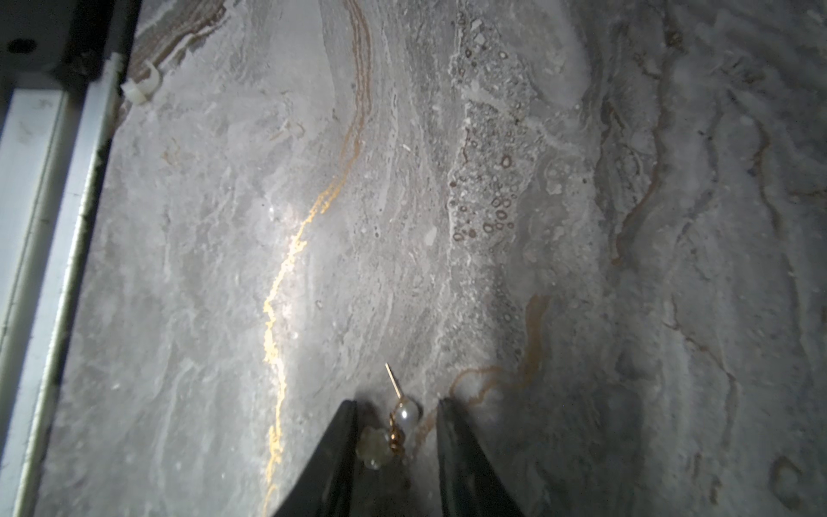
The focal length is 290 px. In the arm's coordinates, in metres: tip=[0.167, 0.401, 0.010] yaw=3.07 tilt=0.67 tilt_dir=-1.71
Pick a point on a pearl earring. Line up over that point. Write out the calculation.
Pearl earring: at (404, 413)
Going straight down, the gripper lands at: (402, 415)
Gap right in the image ≈ 0.001 m
Gap up in the image ≈ 0.000 m
Image right, in the arm's axes = (cos(yaw), sin(yaw)) = (cos(3.07), sin(3.07)) = (-0.997, 0.072)
Image up, in the arm's axes = (-sin(yaw), cos(yaw)) = (-0.072, -0.997)
Move = gap right × image right + gap up × image up = 0.001 × (-0.997, 0.072) + 0.000 × (-0.072, -0.997) = (-0.001, 0.000) m
New position = tip + move = (0.167, 0.401) + (-0.001, 0.000) = (0.166, 0.401) m
Distance to move = √((-0.001)² + 0.000²) = 0.001 m
Already lined up (within 0.02 m)? 0.001 < 0.02, so yes
